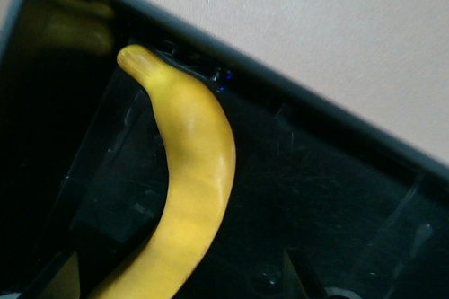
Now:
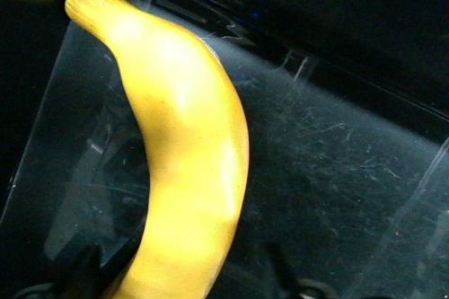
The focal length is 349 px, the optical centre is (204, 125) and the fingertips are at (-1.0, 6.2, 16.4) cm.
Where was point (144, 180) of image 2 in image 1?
[161, 179]
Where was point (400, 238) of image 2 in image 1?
[340, 230]
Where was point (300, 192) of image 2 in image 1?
[271, 193]
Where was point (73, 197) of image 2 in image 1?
[109, 187]
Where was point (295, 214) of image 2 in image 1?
[267, 208]
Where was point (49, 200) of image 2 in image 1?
[92, 189]
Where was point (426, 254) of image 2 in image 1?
[359, 242]
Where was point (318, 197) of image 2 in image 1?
[284, 198]
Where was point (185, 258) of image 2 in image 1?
[189, 230]
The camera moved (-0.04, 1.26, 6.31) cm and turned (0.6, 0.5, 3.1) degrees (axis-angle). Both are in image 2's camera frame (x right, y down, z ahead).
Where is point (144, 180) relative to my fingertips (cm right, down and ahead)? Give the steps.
In image 1: (161, 179)
Lens distortion: small
Corrected for the turn = (161, 179) rotated by (-0.6, -0.5, -3.1) degrees = (161, 185)
Shift in x = 161 - 144 = 17 px
Pixels from centre = 161 - 204 = -43 px
Depth = (focal length * move right - pixels from centre * move ahead) / shift = (349 * (-0.04) - (-43) * 6.31) / 17 = (-13.96 - (-271.33)) / 17 = 257.37 / 17 = 15.1 cm
Right of the camera = (x - centre x) * depth / focal length = (144 - 204) * 15.1 / 349 = -2.6 cm
Down from the camera = (y - centre y) * depth / focal length = (180 - 125) * 15.1 / 349 = 2.4 cm
From the fingertips = (right, down, depth) - fingertips = (-2.6, 2.4, 15.1) - (-1.0, 6.2, 16.4) = (-1.6, -3.8, -1.3) cm
Would closing now pinch that exact spot? no
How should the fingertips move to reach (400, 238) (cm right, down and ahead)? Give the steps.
In image 1: (340, 230)
Lens distortion: small
Corrected for the turn = (340, 230) rotated by (-0.6, -0.5, -3.1) degrees = (342, 226)
Shift in x = 342 - 400 = -58 px
Pixels from centre = 342 - 204 = 138 px
Depth = (focal length * move right - pixels from centre * move ahead) / shift = (349 * (-0.04) - 138 * 6.31) / (-58) = (-13.96 - 870.78) / (-58) = -884.74 / (-58) = 15.3 cm
Right of the camera = (x - centre x) * depth / focal length = (400 - 204) * 15.3 / 349 = 8.6 cm
Down from the camera = (y - centre y) * depth / focal length = (238 - 125) * 15.3 / 349 = 5.0 cm
From the fingertips = (right, down, depth) - fingertips = (8.6, 5.0, 15.3) - (-1.0, 6.2, 16.4) = (9.6, -1.2, -1.1) cm
Would closing now pinch that exact spot? no
